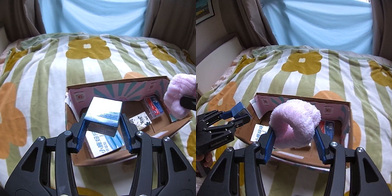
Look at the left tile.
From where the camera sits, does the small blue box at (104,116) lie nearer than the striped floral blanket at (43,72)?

yes

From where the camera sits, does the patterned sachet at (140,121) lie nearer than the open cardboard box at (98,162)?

no

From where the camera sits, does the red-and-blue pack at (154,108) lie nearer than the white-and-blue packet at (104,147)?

no

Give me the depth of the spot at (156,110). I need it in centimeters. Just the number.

25.1

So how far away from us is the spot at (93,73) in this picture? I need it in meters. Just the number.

0.341

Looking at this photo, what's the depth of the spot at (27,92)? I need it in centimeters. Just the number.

25.0

